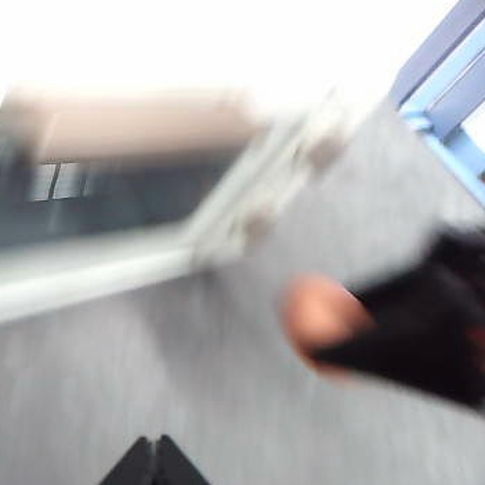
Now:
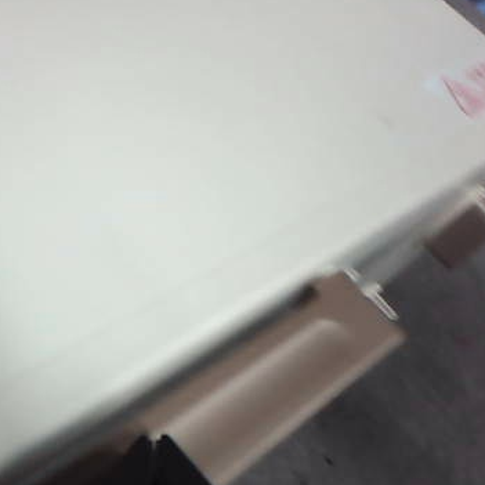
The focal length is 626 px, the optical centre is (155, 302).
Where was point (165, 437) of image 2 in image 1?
on the gripper
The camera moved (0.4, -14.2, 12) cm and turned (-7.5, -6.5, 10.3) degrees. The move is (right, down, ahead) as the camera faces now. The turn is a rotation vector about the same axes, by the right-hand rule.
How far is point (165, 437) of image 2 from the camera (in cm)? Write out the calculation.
Match in image 1: it moves with the camera, so can't triangulate
Depth ≈ 11.8 cm
